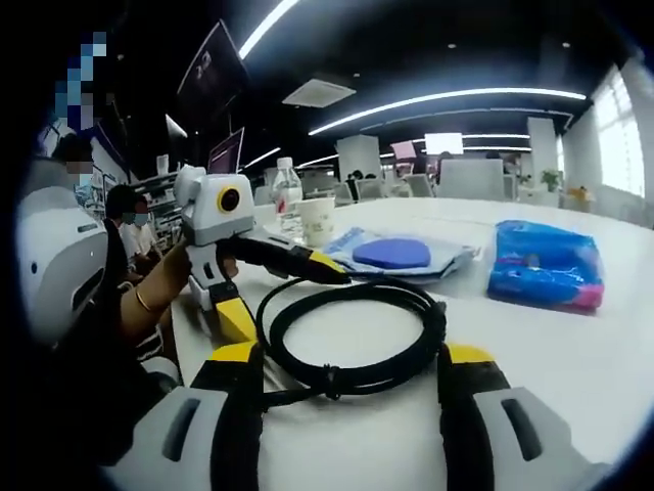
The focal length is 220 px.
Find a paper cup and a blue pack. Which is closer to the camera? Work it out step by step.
Paper cup: at (317, 212), depth: about 36.2 cm
Blue pack: at (529, 265), depth: about 15.7 cm
Compare the depths: 15.7 < 36.2
Answer: blue pack
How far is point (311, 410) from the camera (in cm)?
9.1
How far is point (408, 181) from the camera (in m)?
2.66
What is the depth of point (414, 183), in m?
2.57
